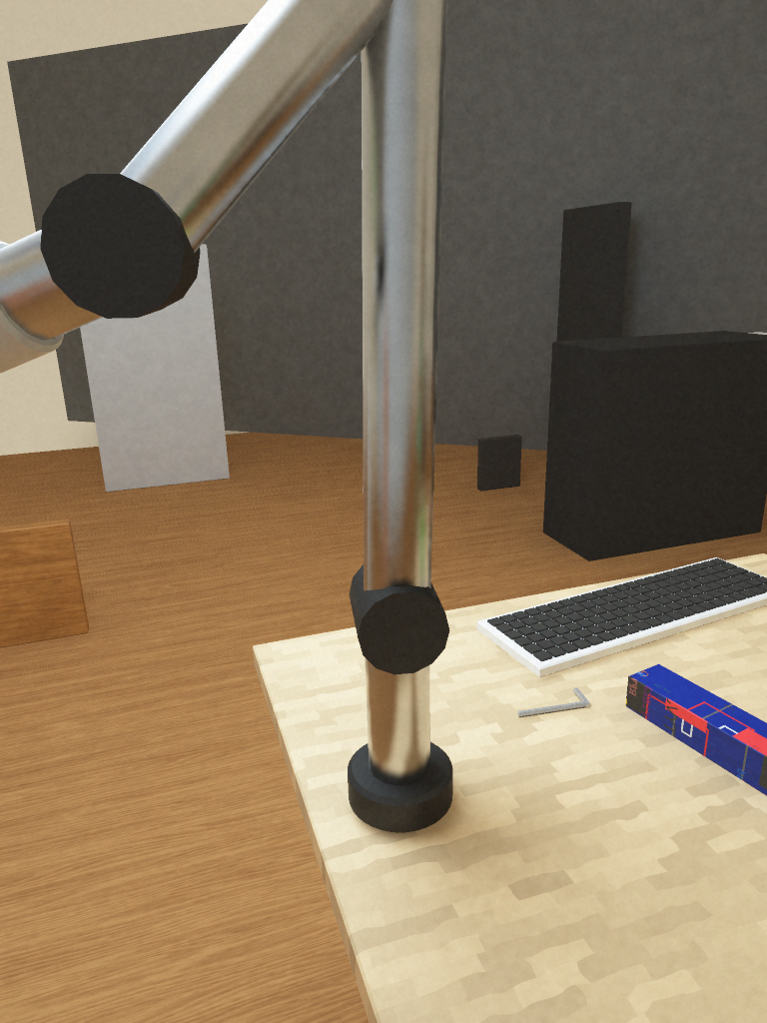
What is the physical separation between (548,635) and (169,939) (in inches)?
36.23

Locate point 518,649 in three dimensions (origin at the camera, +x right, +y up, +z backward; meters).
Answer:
(0.160, -0.163, -0.848)

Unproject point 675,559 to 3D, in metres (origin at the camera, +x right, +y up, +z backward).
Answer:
(1.137, -0.189, -2.792)

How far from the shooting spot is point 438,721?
0.742 meters

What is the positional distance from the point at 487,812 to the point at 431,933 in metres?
0.129

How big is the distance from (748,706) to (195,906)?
3.498ft

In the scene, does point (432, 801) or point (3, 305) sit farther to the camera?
point (432, 801)

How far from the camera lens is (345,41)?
408 millimetres

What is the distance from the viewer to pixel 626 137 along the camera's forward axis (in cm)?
378.9

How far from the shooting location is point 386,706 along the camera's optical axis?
0.578 meters

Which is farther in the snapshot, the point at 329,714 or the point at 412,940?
the point at 329,714

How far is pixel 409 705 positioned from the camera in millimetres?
577

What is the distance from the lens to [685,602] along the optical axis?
37.24 inches

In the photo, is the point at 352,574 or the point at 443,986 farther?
the point at 352,574

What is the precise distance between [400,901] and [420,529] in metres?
0.277

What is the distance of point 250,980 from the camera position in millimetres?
1185

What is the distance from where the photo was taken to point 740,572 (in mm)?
1032

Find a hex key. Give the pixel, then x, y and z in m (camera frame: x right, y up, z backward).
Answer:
(557, 707), at (0.182, -0.205, -0.750)
